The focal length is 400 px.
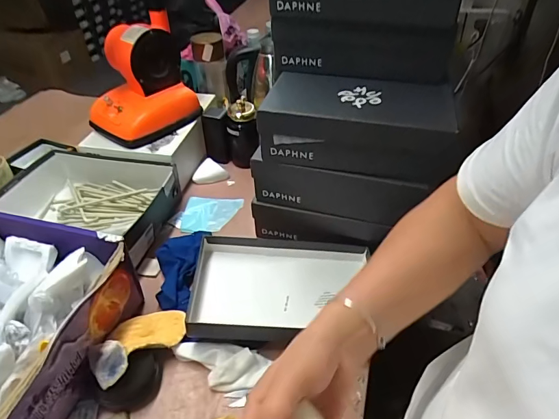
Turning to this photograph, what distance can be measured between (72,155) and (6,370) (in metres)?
0.500

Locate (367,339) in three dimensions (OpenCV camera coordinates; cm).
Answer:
(7.6, 11.2, 34.2)

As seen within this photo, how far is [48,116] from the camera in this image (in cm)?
108.8

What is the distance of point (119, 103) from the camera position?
33.11 inches

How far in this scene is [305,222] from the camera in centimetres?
74.1

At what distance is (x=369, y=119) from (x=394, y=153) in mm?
63

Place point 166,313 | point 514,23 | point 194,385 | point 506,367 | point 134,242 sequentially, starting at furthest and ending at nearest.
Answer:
point 514,23 → point 134,242 → point 166,313 → point 194,385 → point 506,367

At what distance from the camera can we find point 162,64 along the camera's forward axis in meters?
0.842

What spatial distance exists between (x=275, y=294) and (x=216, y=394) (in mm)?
207

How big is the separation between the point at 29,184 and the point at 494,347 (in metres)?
0.906

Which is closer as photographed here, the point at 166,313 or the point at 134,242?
the point at 166,313

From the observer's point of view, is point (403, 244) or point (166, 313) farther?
point (166, 313)

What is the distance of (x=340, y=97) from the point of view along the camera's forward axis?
64.8 centimetres

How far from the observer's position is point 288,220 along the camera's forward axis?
0.749 metres

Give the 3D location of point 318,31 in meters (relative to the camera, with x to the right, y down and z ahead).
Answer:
(0.061, -0.283, 0.632)

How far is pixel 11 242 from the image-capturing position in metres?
0.616

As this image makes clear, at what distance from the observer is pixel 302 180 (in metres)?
0.673

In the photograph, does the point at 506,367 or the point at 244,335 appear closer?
the point at 506,367

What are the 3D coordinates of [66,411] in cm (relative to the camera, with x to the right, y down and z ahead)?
(-28.6, 27.2, 53.6)

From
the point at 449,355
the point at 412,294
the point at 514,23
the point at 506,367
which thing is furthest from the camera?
the point at 514,23

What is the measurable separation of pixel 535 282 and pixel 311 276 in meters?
0.532

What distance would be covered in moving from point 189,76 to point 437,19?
2.267 feet

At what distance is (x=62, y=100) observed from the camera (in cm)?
112.3
